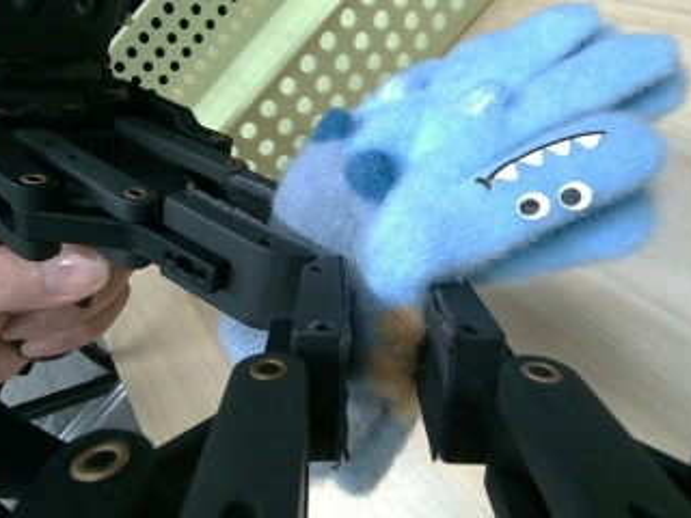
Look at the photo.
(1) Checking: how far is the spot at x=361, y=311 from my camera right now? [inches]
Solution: 3.5 in
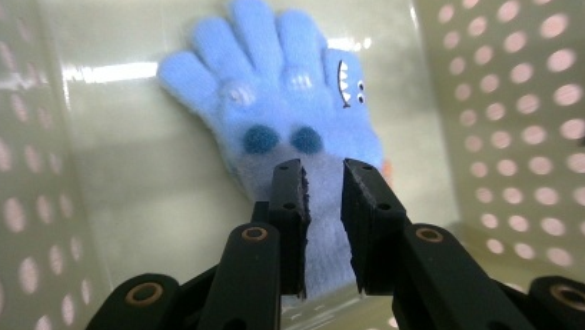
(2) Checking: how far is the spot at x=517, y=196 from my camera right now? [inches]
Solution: 6.2 in
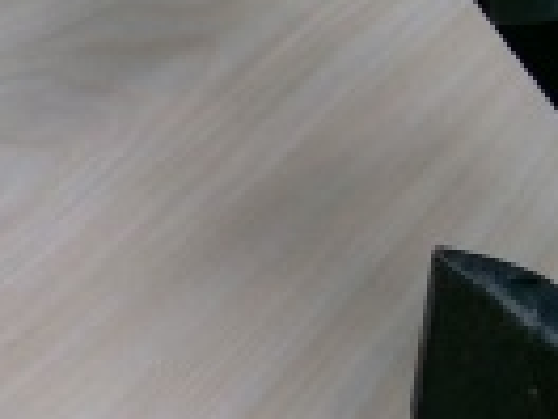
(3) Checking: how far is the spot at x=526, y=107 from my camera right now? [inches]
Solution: 19.7 in
